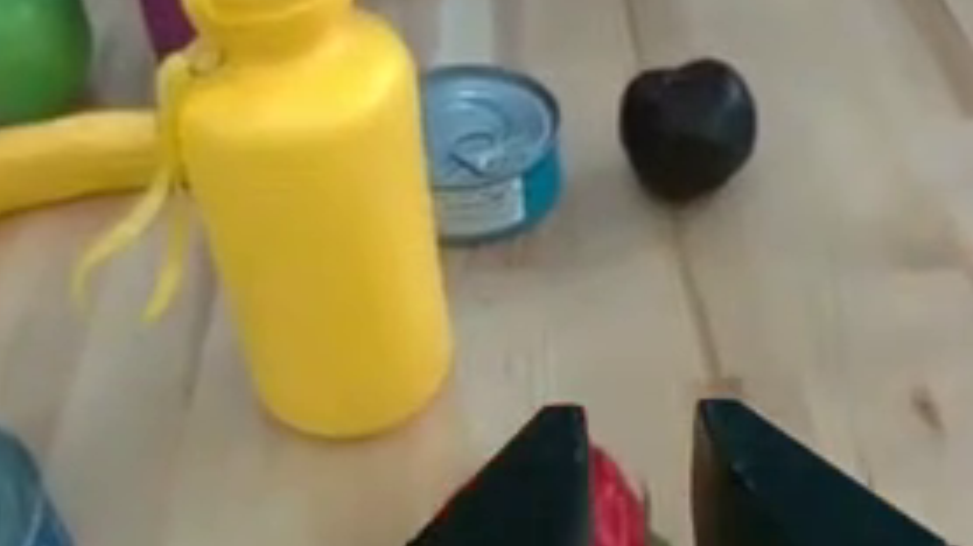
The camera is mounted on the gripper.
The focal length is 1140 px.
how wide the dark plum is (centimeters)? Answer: 5.3 centimetres
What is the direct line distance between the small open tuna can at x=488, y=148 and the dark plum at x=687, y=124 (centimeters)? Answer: 8.1 centimetres
